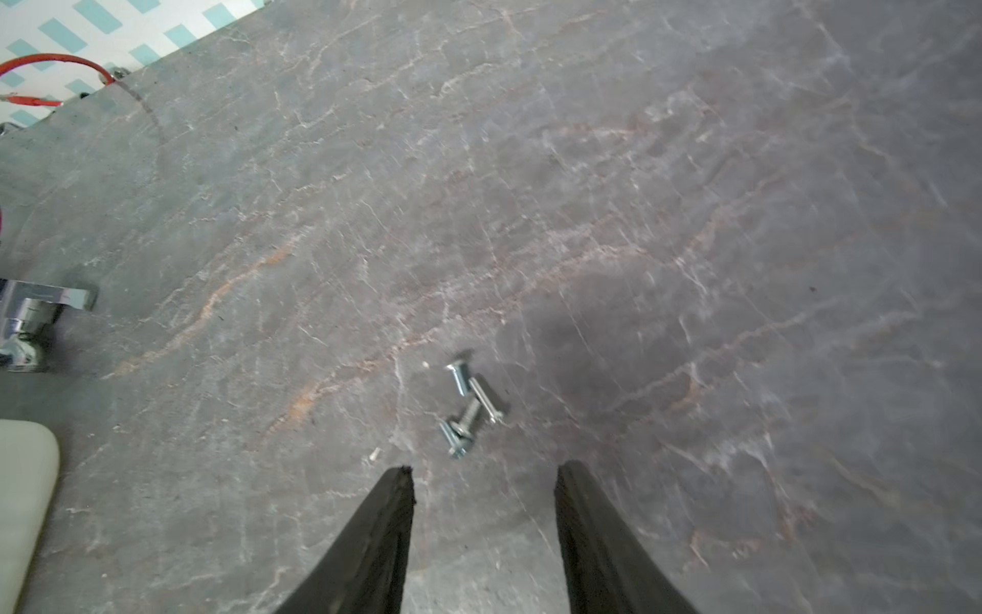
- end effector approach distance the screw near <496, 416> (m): 0.054
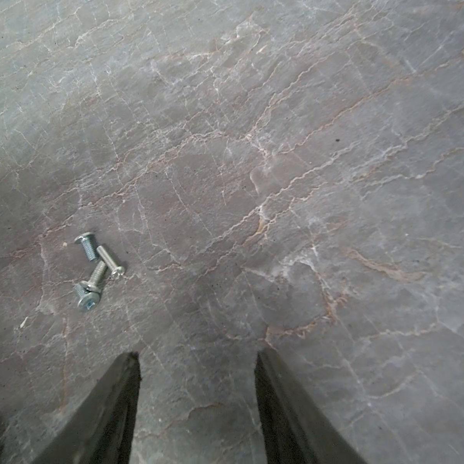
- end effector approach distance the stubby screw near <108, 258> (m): 0.063
